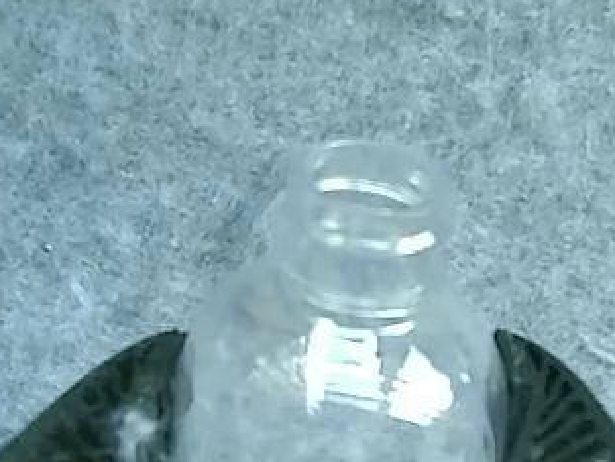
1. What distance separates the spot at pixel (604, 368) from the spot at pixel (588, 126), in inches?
around 2.8 in
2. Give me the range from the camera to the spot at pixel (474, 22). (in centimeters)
around 23.2 cm
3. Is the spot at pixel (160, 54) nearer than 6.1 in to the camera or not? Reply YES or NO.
NO
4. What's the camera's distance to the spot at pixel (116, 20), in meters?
around 0.222 m
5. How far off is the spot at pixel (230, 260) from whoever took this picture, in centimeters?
around 23.9 cm
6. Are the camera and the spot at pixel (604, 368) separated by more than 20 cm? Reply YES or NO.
YES
